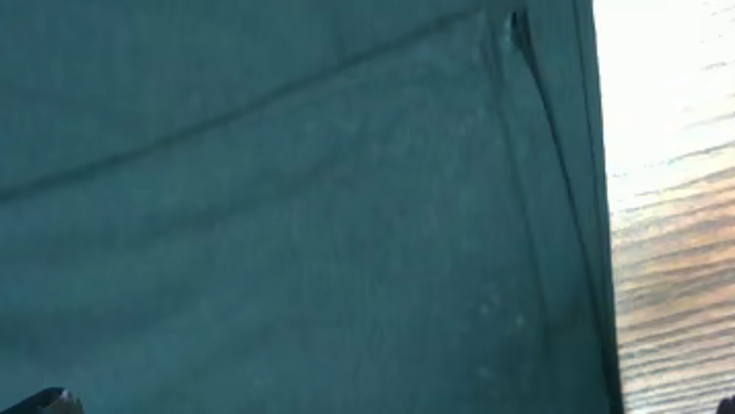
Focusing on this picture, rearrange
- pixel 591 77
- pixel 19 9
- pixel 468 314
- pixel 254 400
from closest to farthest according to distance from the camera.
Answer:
pixel 591 77 < pixel 468 314 < pixel 254 400 < pixel 19 9

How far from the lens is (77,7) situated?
0.31m

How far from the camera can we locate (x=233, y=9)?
11.14 inches

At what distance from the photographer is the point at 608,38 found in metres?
0.23

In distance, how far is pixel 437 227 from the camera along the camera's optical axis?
0.26 meters

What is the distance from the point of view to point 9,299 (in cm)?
33.7

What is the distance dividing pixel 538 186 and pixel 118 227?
0.19m

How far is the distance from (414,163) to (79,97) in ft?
0.54

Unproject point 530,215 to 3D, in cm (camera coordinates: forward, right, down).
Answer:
(24.8, 6.1, 0.3)

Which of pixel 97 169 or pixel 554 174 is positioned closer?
pixel 554 174

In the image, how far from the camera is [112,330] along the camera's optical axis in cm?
31.7

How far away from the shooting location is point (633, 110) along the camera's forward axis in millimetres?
233

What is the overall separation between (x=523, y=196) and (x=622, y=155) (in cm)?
3.8

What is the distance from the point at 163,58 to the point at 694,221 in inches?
8.93

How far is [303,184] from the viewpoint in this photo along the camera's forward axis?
0.914 ft

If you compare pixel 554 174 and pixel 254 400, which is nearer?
pixel 554 174

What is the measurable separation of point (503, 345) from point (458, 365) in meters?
0.02

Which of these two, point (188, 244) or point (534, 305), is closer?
point (534, 305)

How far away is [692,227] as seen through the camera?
229 mm

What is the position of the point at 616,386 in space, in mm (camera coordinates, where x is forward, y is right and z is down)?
(242, 91, 65)

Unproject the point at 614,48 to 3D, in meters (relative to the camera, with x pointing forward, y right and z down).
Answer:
(0.233, 0.089, -0.057)

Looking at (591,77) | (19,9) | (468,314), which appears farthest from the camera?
(19,9)

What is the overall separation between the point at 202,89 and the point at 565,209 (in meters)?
0.16
